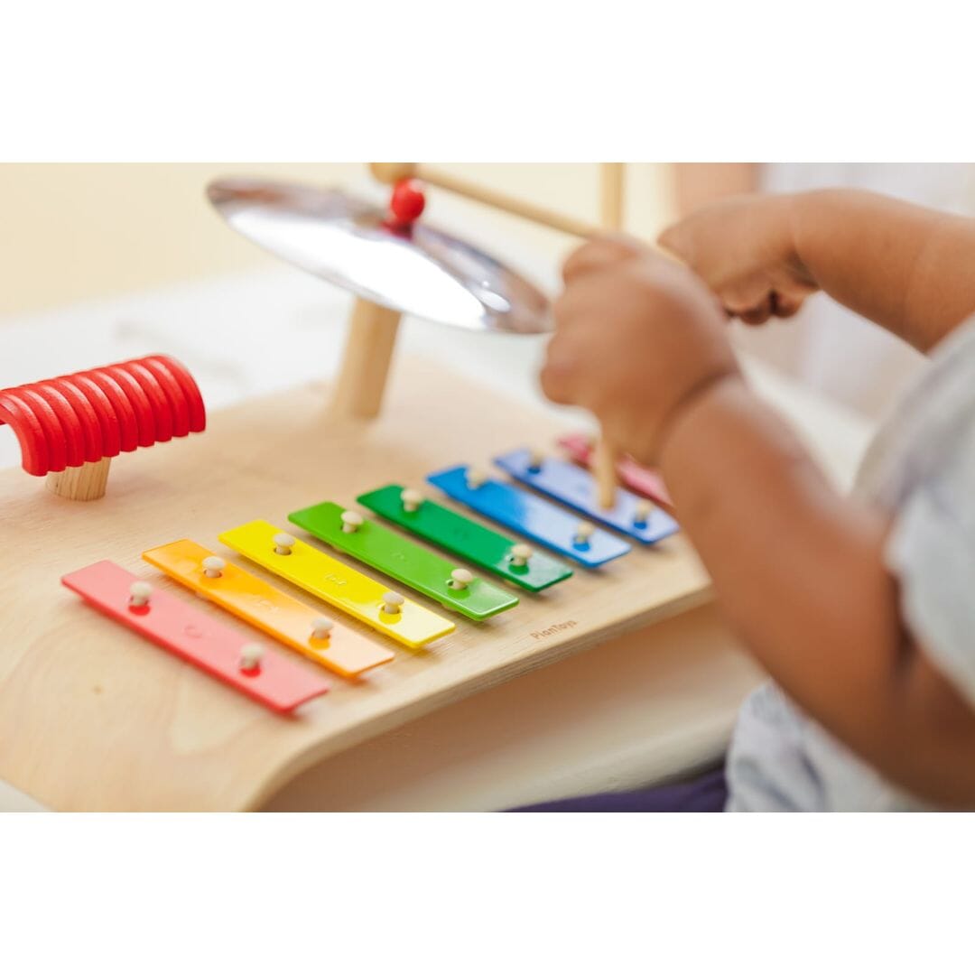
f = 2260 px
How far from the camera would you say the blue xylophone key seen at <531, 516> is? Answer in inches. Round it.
Roughly 34 in.
